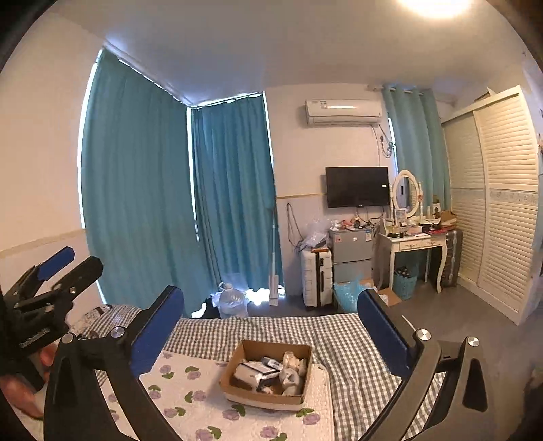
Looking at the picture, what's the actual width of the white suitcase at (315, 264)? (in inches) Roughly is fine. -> 11 in
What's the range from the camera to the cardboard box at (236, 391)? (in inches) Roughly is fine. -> 16 in
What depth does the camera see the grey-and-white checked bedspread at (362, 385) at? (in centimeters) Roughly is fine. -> 43 cm
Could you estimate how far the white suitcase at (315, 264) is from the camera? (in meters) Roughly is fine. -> 1.88 m
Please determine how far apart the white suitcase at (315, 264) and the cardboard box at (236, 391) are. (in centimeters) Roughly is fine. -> 157 cm
